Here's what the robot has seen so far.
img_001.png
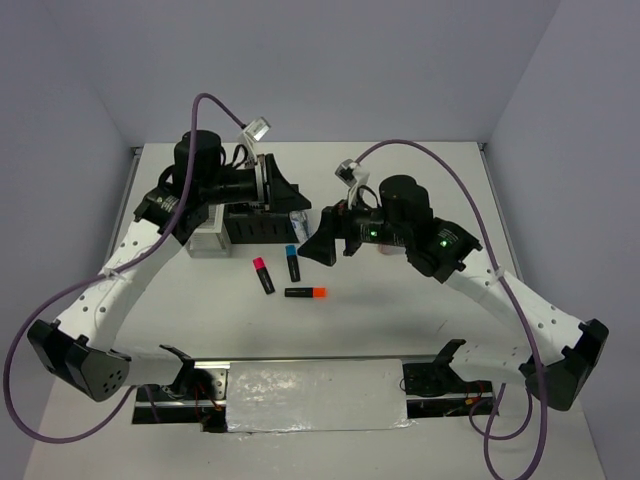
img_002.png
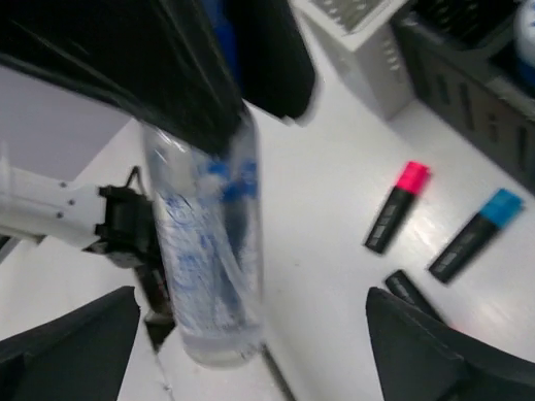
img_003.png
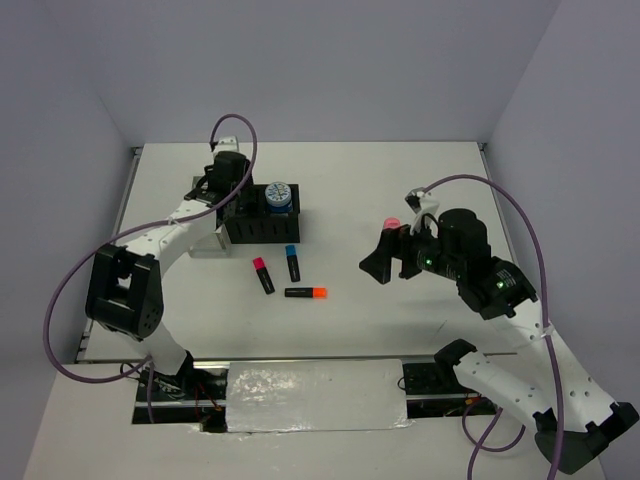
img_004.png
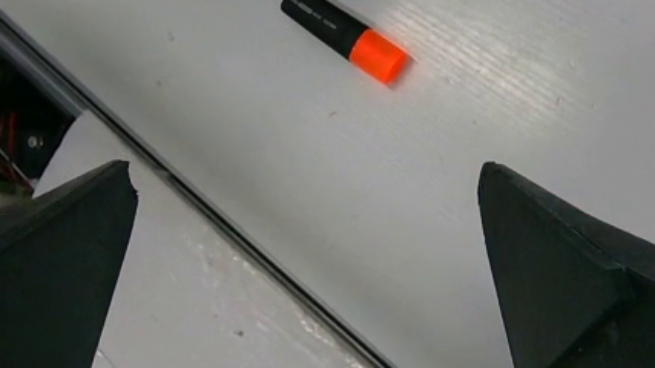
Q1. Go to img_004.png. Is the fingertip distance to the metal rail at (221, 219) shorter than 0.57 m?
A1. Yes

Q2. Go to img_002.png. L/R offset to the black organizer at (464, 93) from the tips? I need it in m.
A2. right 0.171

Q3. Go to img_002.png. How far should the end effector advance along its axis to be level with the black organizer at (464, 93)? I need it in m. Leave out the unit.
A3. 0.236

